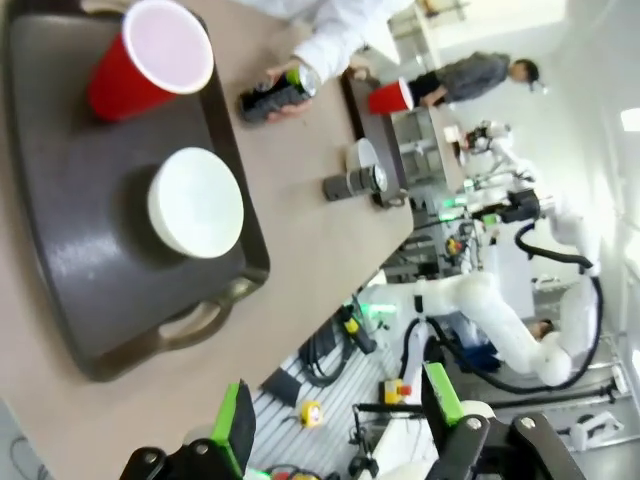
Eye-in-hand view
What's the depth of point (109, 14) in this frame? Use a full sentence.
From where the picture was taken, point (109, 14) is about 305 millimetres away.

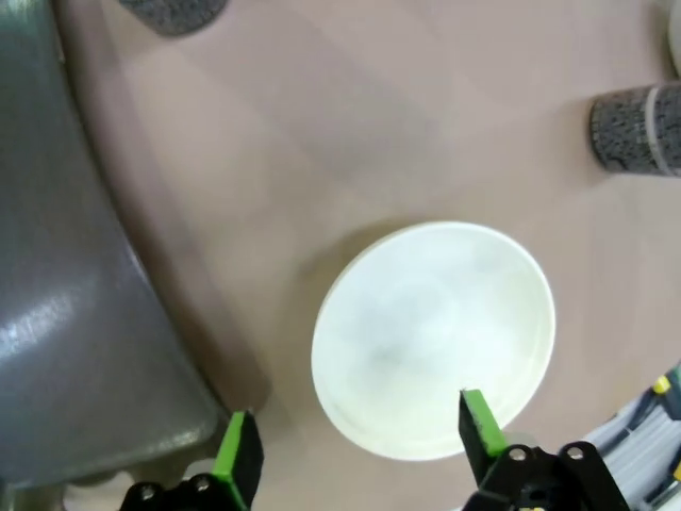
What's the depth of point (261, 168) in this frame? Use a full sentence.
From where the picture was taken, point (261, 168) is about 180 millimetres away.

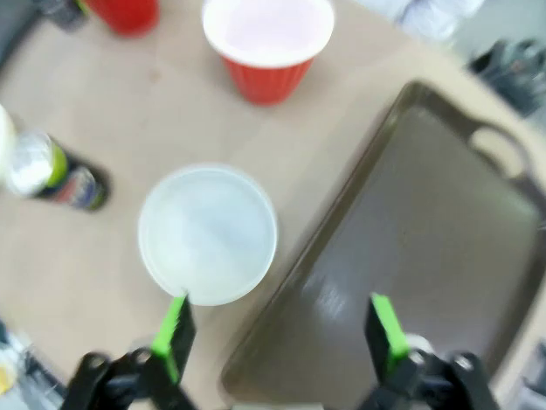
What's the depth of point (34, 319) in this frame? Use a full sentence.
From where the picture was taken, point (34, 319) is about 277 millimetres away.

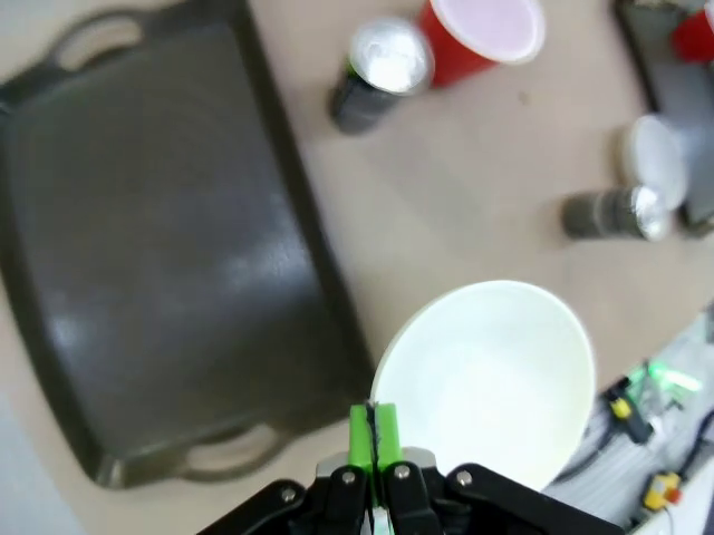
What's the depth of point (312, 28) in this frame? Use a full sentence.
From where the picture was taken, point (312, 28) is about 323 millimetres away.

